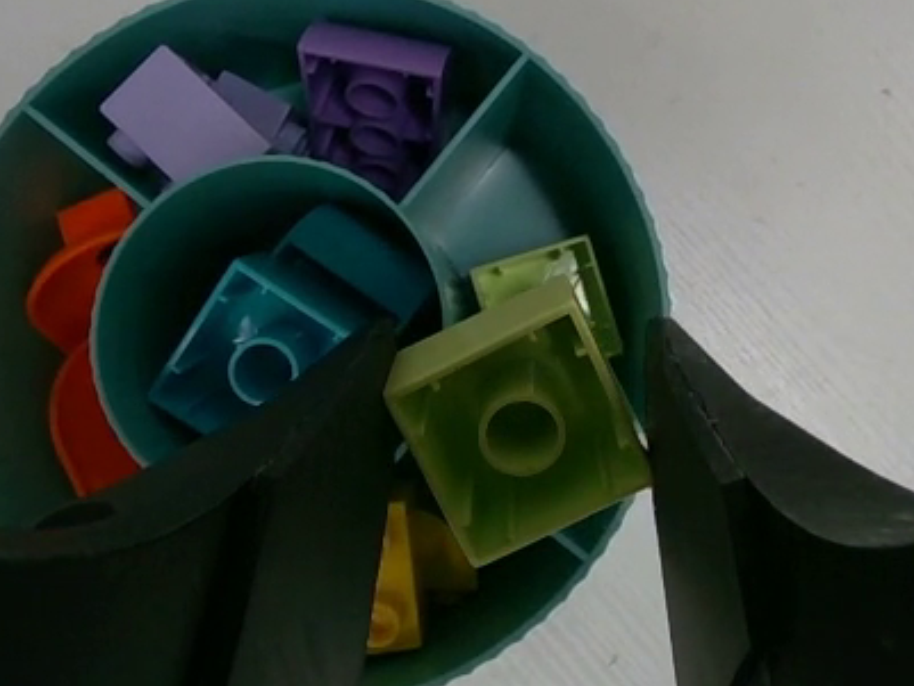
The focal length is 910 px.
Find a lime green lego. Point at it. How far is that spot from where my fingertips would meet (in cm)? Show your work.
Where the fingertips would meet: pixel (524, 342), depth ≈ 14.9 cm
Lime green lego: pixel (509, 406), depth ≈ 14.3 cm
Forward = object depth - fingertip depth = 14.3 - 14.9 = -0.6 cm
Right of the fingertips ≈ -0.2 cm
Down from the fingertips ≈ 1.0 cm
Distance = √(forward² + right² + down²) = √((-0.6)² + (-0.2)² + 1.0²) = 1.2 cm
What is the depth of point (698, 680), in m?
0.097
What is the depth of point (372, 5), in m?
0.196
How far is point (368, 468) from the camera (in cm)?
11.9
